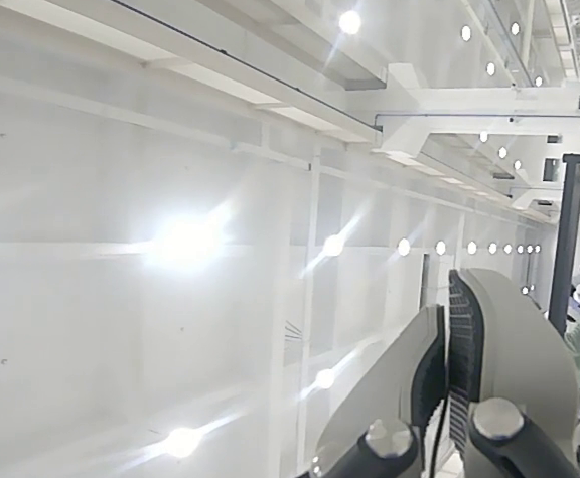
### Depth of the spot at x=3, y=33 from the viewer (m)? Answer in JSON.
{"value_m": 3.18}

### Is the camera more than 2.7 m away from the spot at x=226, y=474? Answer in JSON.
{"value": true}

### Distance, the spot at x=92, y=67 to the spot at x=127, y=449 (m)? Answer in JSON.
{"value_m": 2.61}

### the spot at x=92, y=67 or the spot at x=315, y=47 nearer to camera
Answer in JSON.
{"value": "spot at x=92, y=67"}

### Could you estimate how far the spot at x=127, y=449 is from the camera (m)? Answer in JSON.
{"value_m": 3.73}

### Compare the depth of the spot at x=409, y=397 and the spot at x=42, y=142. Which is farther? Answer in JSON.
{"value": "spot at x=42, y=142"}

### Between the spot at x=315, y=47 and the spot at x=226, y=474, how far is it (m)? Answer in JSON.
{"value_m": 3.94}

